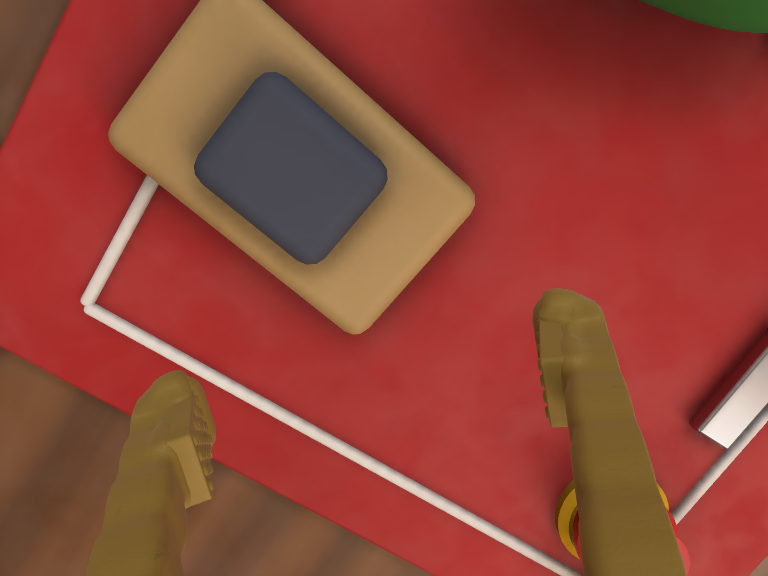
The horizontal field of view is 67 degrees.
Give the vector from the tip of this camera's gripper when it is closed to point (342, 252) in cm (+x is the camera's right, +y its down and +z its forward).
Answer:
(-1.3, -3.8, 5.9)

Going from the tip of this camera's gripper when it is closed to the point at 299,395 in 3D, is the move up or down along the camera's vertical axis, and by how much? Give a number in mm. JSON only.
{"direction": "down", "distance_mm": 27}

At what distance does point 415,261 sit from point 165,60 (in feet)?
0.394

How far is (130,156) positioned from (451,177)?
0.407 ft

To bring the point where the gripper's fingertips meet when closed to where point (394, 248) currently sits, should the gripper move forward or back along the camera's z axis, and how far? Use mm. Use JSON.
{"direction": "forward", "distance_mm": 59}

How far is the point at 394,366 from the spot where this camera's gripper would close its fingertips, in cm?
9.9

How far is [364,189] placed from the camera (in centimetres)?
20.9

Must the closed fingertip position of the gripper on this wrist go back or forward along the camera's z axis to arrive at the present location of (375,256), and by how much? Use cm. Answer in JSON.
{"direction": "forward", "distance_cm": 5.9}

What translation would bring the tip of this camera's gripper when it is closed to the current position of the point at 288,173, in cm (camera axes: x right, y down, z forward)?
(-3.0, -6.5, 3.4)

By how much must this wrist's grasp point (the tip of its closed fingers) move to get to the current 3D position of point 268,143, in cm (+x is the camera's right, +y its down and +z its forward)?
(-3.7, -7.5, 3.2)

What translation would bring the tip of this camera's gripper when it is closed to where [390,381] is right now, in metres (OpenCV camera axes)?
(0.007, 0.020, 0.100)

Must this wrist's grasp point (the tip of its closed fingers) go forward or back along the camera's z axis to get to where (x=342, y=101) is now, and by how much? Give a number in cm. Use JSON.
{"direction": "forward", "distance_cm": 4.4}

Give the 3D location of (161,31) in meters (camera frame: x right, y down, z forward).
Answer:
(-0.089, -0.102, 0.230)

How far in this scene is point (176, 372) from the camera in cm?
16.3

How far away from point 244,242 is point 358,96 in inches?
2.84

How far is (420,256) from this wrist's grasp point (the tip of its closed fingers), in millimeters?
73

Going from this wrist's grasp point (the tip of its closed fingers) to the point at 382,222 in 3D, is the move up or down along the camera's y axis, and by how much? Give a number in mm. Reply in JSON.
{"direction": "up", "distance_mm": 50}

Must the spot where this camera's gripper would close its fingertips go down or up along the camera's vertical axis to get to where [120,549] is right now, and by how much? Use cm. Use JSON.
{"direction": "down", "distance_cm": 2.1}

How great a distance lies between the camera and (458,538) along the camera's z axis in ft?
0.968

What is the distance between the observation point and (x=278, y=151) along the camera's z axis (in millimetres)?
204
